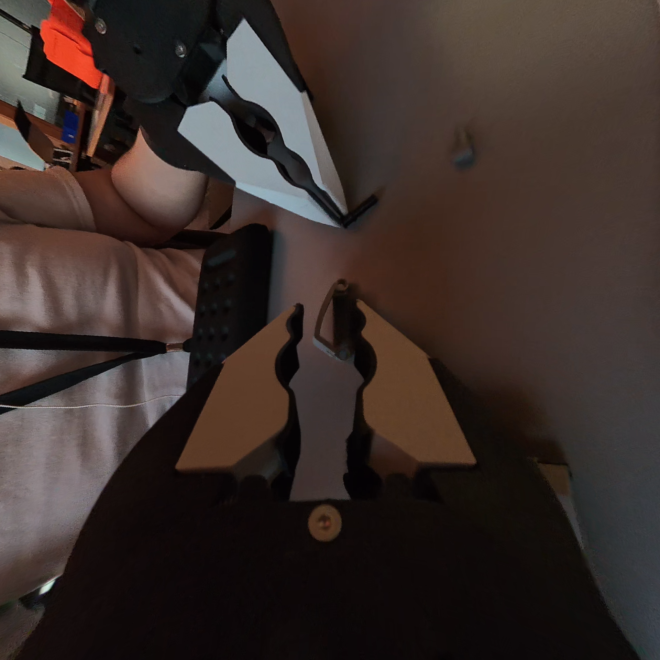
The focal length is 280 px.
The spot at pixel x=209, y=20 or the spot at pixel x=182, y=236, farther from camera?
spot at pixel x=182, y=236
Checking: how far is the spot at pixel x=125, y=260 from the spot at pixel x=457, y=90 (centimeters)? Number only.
33.5
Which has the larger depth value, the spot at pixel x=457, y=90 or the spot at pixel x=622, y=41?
spot at pixel x=457, y=90
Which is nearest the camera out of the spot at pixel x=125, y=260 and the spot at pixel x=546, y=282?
spot at pixel x=546, y=282
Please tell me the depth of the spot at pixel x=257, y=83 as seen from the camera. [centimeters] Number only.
14.1
